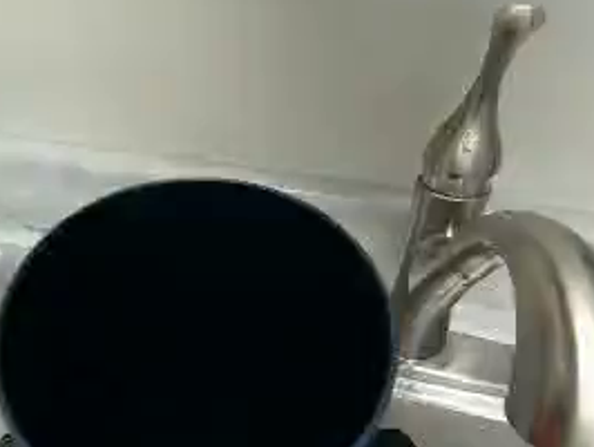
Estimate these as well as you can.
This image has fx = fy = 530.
The spot at <554, 235> — depth? Tell me briefly. -> 25.1 cm, roughly.
Camera-wise, the faucet at <568, 338> or the dark cup at <193, 347>, which is closer? Answer in a sentence. -> The dark cup is nearer the lens.
Quick one: depth of the spot at <311, 83>? Tell me briefly. -> Looks like 48.6 cm.
Work out how far the dark cup at <193, 347> is from the faucet at <568, 338>. Tell me briefly. -> 14.2 cm
